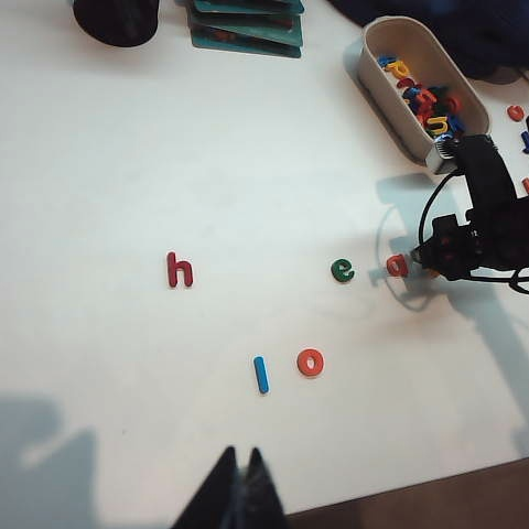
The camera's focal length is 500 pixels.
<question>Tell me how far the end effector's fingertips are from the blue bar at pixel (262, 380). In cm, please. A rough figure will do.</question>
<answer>The fingertips are 35 cm from the blue bar at pixel (262, 380).</answer>
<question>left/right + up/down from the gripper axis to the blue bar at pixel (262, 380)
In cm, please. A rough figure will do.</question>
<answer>To center the blue bar at pixel (262, 380) on the tool axis, the gripper moves 2 cm left and 22 cm down.</answer>
